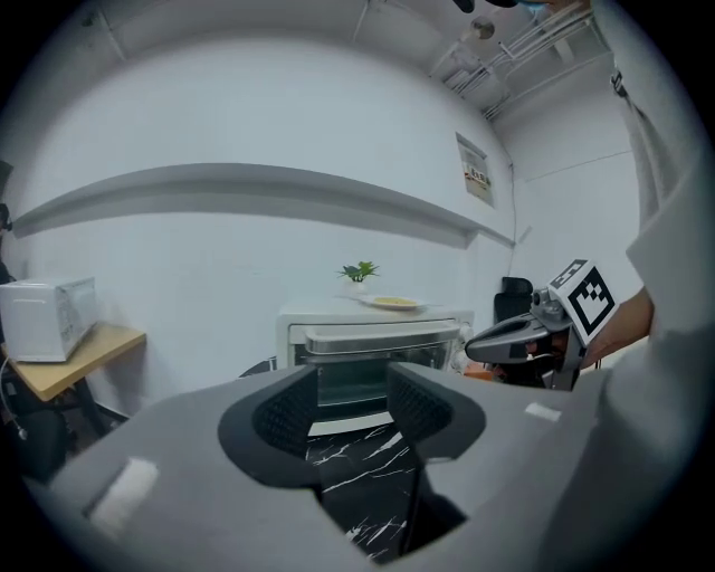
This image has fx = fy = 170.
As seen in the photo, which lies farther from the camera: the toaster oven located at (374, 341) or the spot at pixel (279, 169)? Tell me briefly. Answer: That would be the spot at pixel (279, 169).
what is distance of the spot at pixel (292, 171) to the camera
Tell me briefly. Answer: The camera is 60.8 cm from the spot at pixel (292, 171).
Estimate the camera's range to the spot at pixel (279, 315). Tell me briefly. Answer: I'd say 23.5 cm.
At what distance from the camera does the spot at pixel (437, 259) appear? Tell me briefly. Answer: About 105.2 cm from the camera.
